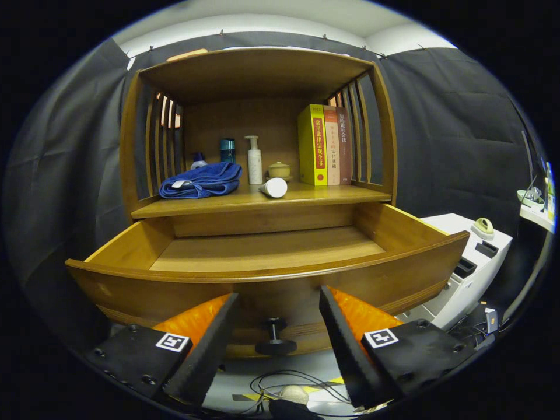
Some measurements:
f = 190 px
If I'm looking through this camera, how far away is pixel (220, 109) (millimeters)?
Maybe 597 millimeters.
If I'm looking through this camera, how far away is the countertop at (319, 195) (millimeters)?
Maybe 387 millimeters.
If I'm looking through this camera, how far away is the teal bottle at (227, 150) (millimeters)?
Maybe 592 millimeters.
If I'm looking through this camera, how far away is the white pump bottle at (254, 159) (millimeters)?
Maybe 623 millimeters.
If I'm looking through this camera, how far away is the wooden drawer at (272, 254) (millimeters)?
Maybe 388 millimeters.
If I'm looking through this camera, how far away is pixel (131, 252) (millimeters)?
Maybe 260 millimeters.
